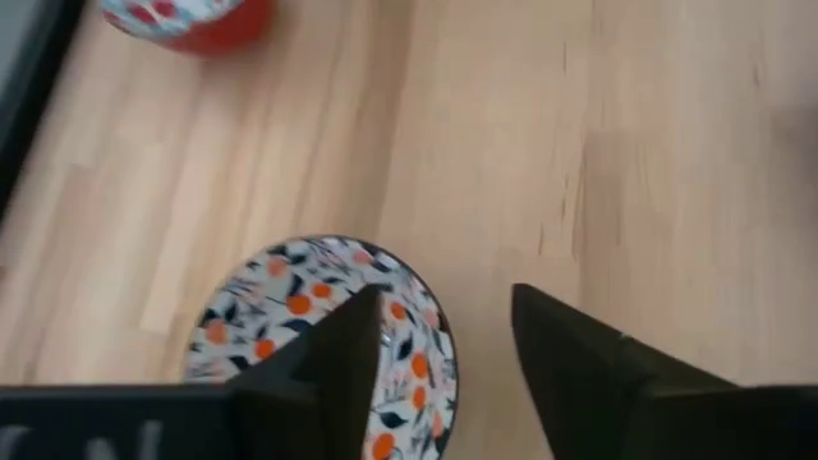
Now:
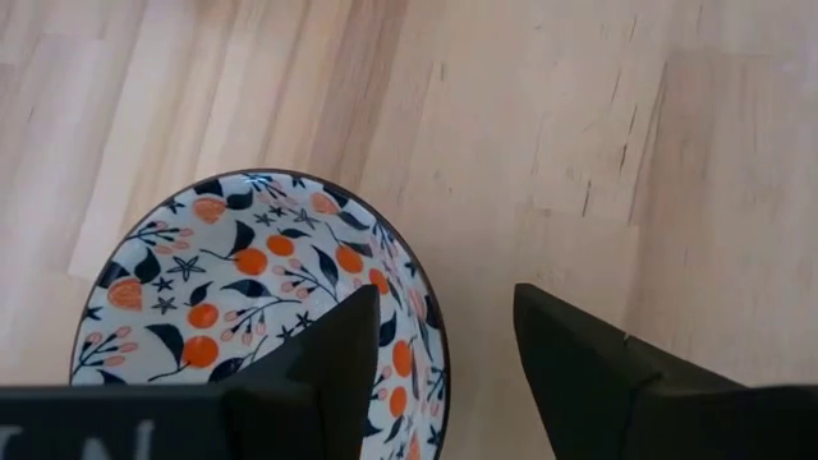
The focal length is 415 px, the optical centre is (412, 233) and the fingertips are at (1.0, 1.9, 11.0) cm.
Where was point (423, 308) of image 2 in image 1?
[435, 321]
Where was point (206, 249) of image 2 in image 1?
[269, 297]
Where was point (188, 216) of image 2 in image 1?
[262, 272]
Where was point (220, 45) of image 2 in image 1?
[258, 141]
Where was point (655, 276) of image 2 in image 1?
[594, 294]
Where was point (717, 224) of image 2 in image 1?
[632, 253]
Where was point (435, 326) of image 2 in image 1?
[444, 331]
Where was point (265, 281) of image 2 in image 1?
[308, 319]
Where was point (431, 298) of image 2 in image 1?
[440, 313]
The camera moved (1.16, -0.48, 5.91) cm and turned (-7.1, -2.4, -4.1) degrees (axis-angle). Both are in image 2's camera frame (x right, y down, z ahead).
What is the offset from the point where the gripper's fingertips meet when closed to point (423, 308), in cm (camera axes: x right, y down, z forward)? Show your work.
Match in image 1: (435, 321)
Lens distortion: small
Without the rotation = (435, 321) rotated by (7.1, 2.4, 4.1) degrees = (447, 271)
Disparity in y = 271 - 308 = -37 px
Pixels from centre = 271 - 233 = 38 px
Depth = (focal length * move down - pixels from centre * move ahead) / disparity = (415 * (-0.48) - 38 * 5.91) / (-37) = (-199.2 - 224.58) / (-37) = -423.78 / (-37) = 11.5 cm
Right of the camera = (x - centre x) * depth / focal length = (423 - 412) * 11.5 / 415 = 0.3 cm
Down from the camera = (y - centre y) * depth / focal length = (308 - 233) * 11.5 / 415 = 2.1 cm
Offset = (right, down, depth) - fingertips = (0.3, 2.1, 11.5) - (1.0, 1.9, 11.0) = (-0.7, 0.2, 0.5) cm
Between the fingers? yes
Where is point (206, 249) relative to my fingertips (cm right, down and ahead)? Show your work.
Match in image 1: (269, 297)
Lens distortion: small
Without the rotation = (269, 297) rotated by (7.1, 2.4, 4.1) degrees = (287, 235)
Disparity in x = 287 - 206 = 81 px
Pixels from centre = 287 - 412 = -125 px
Depth = (focal length * move right - pixels from centre * move ahead) / disparity = (415 * 1.16 - (-125) * 5.91) / 81 = (481.4 - (-738.75)) / 81 = 1220.15 / 81 = 15.1 cm
Right of the camera = (x - centre x) * depth / focal length = (206 - 412) * 15.1 / 415 = -7.5 cm
Down from the camera = (y - centre y) * depth / focal length = (249 - 233) * 15.1 / 415 = 0.6 cm
Offset = (right, down, depth) - fingertips = (-7.5, 0.6, 15.1) - (1.0, 1.9, 11.0) = (-8.5, -1.3, 4.1) cm
Between the fingers? no
